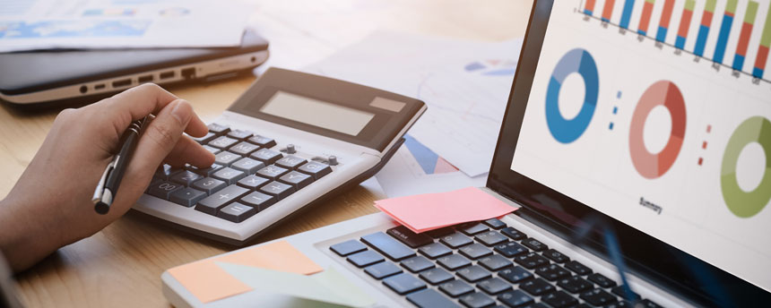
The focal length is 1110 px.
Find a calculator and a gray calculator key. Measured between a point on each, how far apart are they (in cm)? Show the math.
Calculator: pixel (281, 154), depth ≈ 73.4 cm
Gray calculator key: pixel (220, 199), depth ≈ 67.9 cm
Offset across the image ≈ 4.2 cm
Depth offset = 73.4 - 67.9 = 5.5 cm
Distance = sqrt(offset across the image^2 + depth offset^2) = sqrt(4.2^2 + 5.5^2) = 6.9 cm
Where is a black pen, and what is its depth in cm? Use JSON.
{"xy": [116, 167], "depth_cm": 65.0}
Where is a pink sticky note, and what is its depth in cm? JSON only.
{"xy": [443, 209], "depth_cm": 68.2}
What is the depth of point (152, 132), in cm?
68.0
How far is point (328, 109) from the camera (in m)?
0.79
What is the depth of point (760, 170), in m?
0.57
